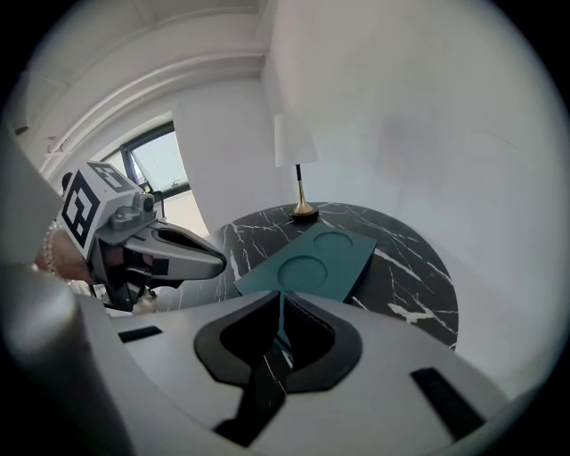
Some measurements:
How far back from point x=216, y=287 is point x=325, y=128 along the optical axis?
by 0.306 m
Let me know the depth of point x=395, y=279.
0.222 m or so.
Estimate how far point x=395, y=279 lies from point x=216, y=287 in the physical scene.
approx 0.399 m
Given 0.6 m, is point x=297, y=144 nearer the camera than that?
yes
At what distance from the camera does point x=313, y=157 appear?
Roughly 0.414 m.
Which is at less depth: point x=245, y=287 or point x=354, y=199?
Point x=245, y=287.
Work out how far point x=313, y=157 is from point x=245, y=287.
About 0.423 m, straight-line.
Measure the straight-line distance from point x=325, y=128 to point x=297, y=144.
My estimate is 0.363 m.
